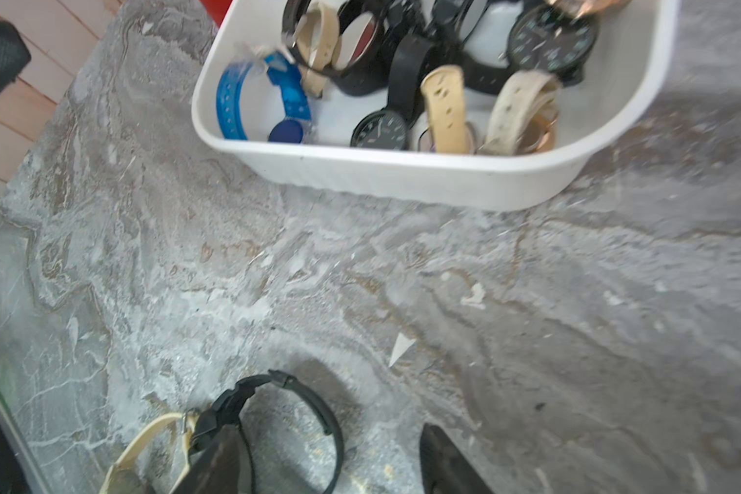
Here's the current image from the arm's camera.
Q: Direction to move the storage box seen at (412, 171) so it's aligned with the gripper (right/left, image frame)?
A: left
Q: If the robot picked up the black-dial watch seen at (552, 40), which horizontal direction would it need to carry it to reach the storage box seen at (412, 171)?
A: left
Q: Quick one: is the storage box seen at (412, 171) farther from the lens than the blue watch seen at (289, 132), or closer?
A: closer
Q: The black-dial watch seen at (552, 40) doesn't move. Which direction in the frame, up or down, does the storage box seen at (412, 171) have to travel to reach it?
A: up
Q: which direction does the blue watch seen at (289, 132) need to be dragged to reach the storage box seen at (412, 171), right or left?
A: right
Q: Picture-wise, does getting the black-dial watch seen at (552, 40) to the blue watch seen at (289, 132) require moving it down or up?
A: down
